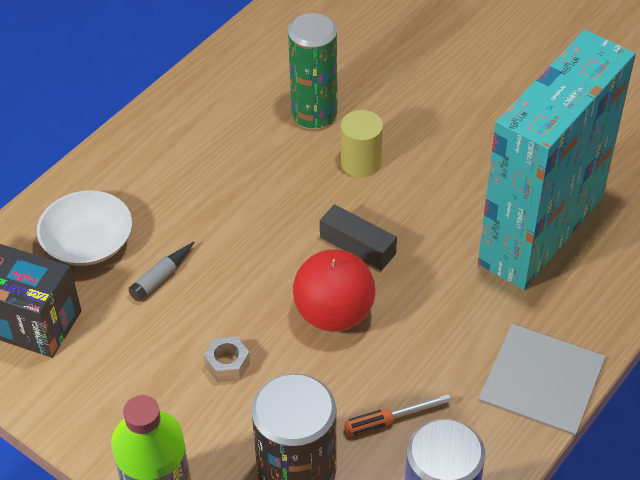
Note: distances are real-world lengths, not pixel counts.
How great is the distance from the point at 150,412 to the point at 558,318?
46.0cm

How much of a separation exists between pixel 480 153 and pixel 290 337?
327mm

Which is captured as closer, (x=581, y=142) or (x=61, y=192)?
(x=581, y=142)

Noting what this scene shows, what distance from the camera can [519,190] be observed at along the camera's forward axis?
1288mm

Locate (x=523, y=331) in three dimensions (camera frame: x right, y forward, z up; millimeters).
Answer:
(204, 1350, -92)

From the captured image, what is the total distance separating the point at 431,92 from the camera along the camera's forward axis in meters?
1.57

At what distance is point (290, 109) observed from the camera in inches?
61.36

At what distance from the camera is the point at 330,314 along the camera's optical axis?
1308mm

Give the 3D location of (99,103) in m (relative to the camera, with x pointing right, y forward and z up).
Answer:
(-0.458, 2.795, 0.284)

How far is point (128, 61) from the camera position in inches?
113.19

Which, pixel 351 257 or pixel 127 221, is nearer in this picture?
pixel 351 257

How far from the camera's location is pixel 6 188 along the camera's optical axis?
8.685ft

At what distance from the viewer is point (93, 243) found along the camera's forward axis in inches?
56.25

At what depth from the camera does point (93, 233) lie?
1.44 m

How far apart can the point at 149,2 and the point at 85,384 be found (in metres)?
1.81

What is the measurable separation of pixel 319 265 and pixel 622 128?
435 mm
